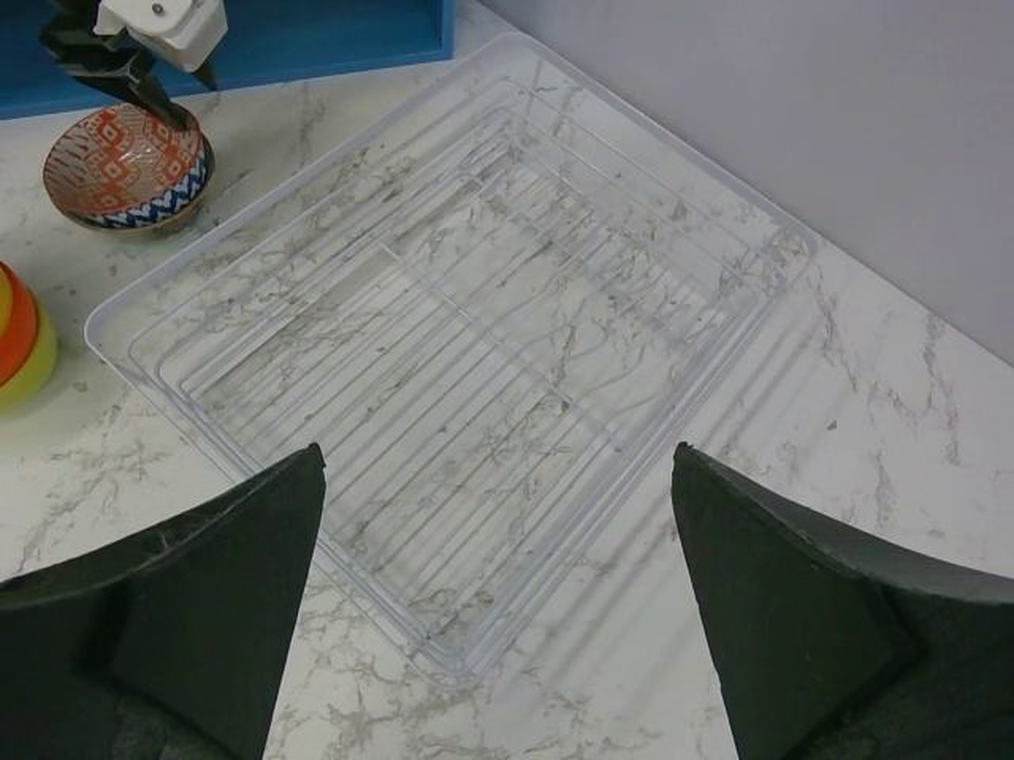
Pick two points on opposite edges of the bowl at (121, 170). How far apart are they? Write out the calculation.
Real size ≈ 12.1 cm
Edges: (49, 154), (205, 180)
Apparent size = √((205 − 49)² + (180 − 154)²) = 158 px
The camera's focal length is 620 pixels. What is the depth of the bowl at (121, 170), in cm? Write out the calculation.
Distance from the camera = focal length × real size ÷ apparent size = 620 × 12.1 ÷ 158 = 47.5 cm
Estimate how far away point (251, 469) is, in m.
0.448
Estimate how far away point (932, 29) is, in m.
0.443
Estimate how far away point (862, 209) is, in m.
0.563
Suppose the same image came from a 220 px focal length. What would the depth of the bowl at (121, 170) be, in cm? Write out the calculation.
Distance from the camera = focal length × real size ÷ apparent size = 220 × 12.1 ÷ 158 = 16.8 cm
